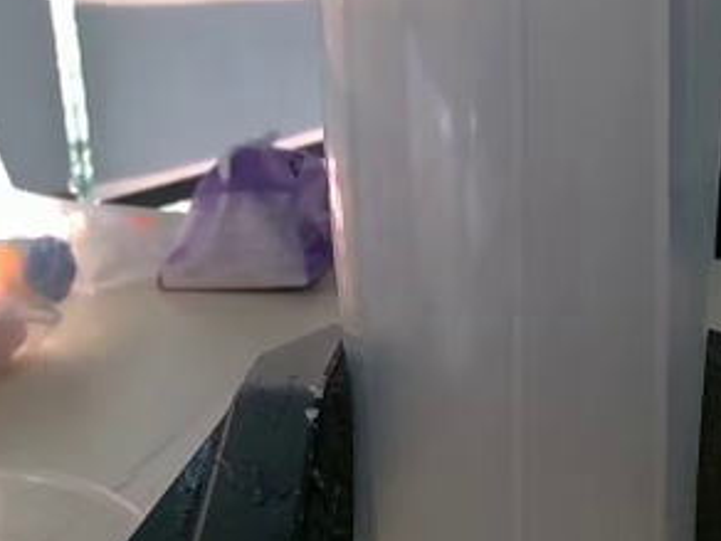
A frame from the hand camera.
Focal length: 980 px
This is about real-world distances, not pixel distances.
Measure how far the spot at <579, 302> and the spot at <717, 48> are from each other.

0.025 m

Please report the distance between the lens and the spot at <398, 169>.
(a) 0.017 m (b) 0.082 m (c) 0.037 m

b

Camera-to-spot at <700, 443> range?
(a) 0.062 m (b) 0.088 m

b

Need depth of the spot at <546, 529> from the camera.
(a) 0.046 m (b) 0.083 m (c) 0.025 m

b

Depth estimate for the spot at <391, 413>, please.
(a) 0.087 m (b) 0.056 m (c) 0.035 m (d) 0.137 m

a

Report the depth value at the spot at <717, 48>.
(a) 0.123 m (b) 0.081 m (c) 0.286 m (d) 0.188 m

b

